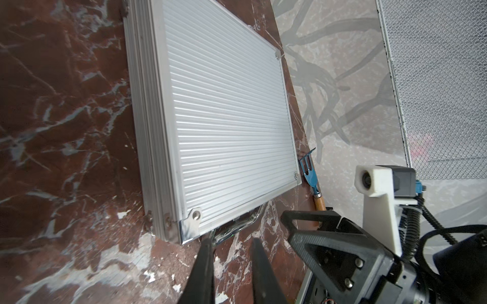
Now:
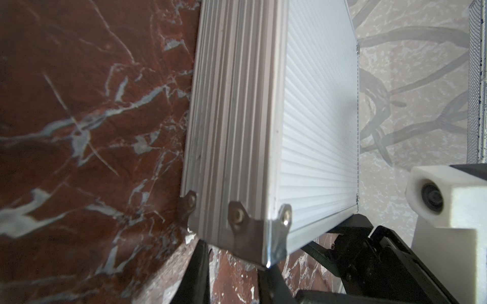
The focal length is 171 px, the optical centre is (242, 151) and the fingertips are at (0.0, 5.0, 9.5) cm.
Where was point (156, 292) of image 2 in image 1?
[93, 253]
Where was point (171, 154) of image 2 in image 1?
[96, 154]
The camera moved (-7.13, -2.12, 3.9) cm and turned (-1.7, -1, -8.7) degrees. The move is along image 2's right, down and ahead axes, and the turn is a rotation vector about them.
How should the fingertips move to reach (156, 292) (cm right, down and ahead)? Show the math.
In image 1: (93, 253)
Lens distortion: small
Corrected for the turn = (93, 253) rotated by (1.7, 1, 8.7) degrees = (87, 222)
Disparity in y = 222 - 292 = -70 px
Pixels from centre = 222 - 151 = 71 px
Depth = (focal length * move down - pixels from centre * move ahead) / disparity = (171 * (-2.12) - 71 * 3.9) / (-70) = (-362.52 - 276.9) / (-70) = -639.42 / (-70) = 9.1 cm
Right of the camera: about -4.6 cm
Down from the camera: about 7.1 cm
From the fingertips = (right, down, depth) - fingertips = (-4.6, 7.1, 9.1) - (0.0, 5.0, 9.5) = (-4.6, 2.1, -0.4) cm
Between the fingers? maybe
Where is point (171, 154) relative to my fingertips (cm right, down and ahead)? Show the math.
In image 1: (96, 154)
Lens distortion: small
Corrected for the turn = (96, 154) rotated by (1.7, 1, 8.7) degrees = (102, 127)
Disparity in x = 102 - 171 = -69 px
Pixels from centre = 102 - 242 = -140 px
Depth = (focal length * move right - pixels from centre * move ahead) / disparity = (171 * (-7.13) - (-140) * 3.9) / (-69) = (-1219.23 - (-546)) / (-69) = -673.23 / (-69) = 9.8 cm
Right of the camera = (x - centre x) * depth / focal length = (171 - 242) * 9.8 / 171 = -4.1 cm
Down from the camera = (y - centre y) * depth / focal length = (154 - 151) * 9.8 / 171 = 0.2 cm
From the fingertips = (right, down, depth) - fingertips = (-4.1, 0.2, 9.8) - (0.0, 5.0, 9.5) = (-4.1, -4.8, 0.3) cm
Between the fingers? no
